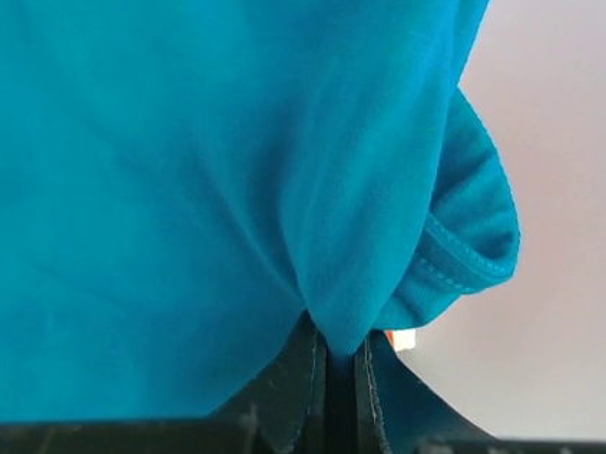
- nearer the camera, pixel 583,209 or pixel 347,428: Pixel 347,428.
- camera range to pixel 88,318: 16.6 cm.
- distance from camera to pixel 125,93: 15.3 cm.
- range to pixel 324,47: 13.6 cm.
- pixel 85,340–pixel 347,428 distance: 9.8 cm.
- nearest pick (pixel 284,42, pixel 85,340): Pixel 284,42.
